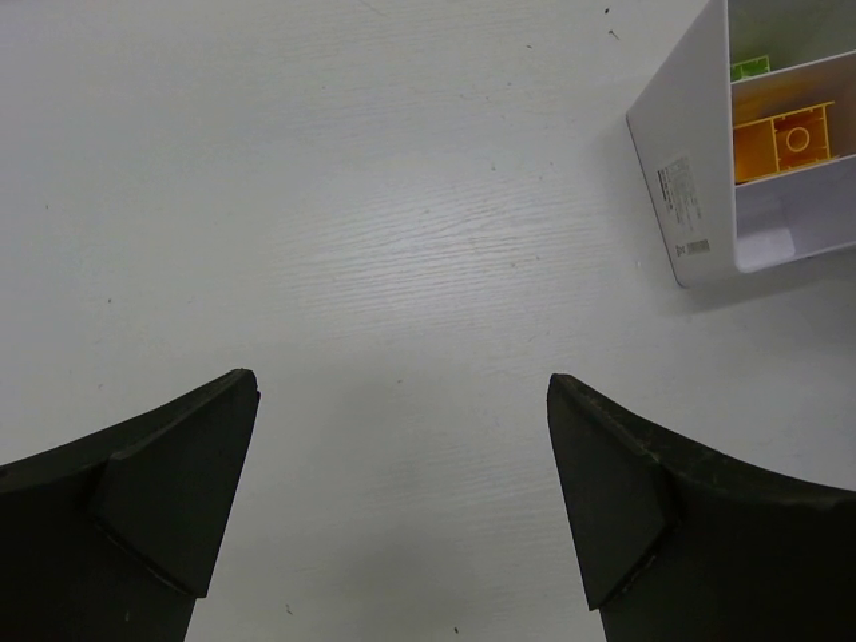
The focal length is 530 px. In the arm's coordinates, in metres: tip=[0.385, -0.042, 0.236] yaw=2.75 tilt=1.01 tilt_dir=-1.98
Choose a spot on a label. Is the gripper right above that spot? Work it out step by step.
Label: at (676, 177)
Spot straight below the gripper: (403, 390)
Offset right in the image ≈ 0.177 m
Offset up in the image ≈ 0.139 m
Image right, in the arm's axes = (cos(yaw), sin(yaw)) = (cos(2.75), sin(2.75)) = (-0.924, 0.382)
Image up, in the arm's axes = (-sin(yaw), cos(yaw)) = (-0.382, -0.924)
Move = offset right × image right + offset up × image up = 0.177 × (-0.924, 0.382) + 0.139 × (-0.382, -0.924) = (-0.217, -0.061) m
Goal = tip + move = (0.385, -0.042) + (-0.217, -0.061) = (0.168, -0.103) m
Distance to move = √((-0.217)² + (-0.061)²) = 0.225 m
Lined up (within 0.02 m)? 0.225 ≥ 0.02, so no
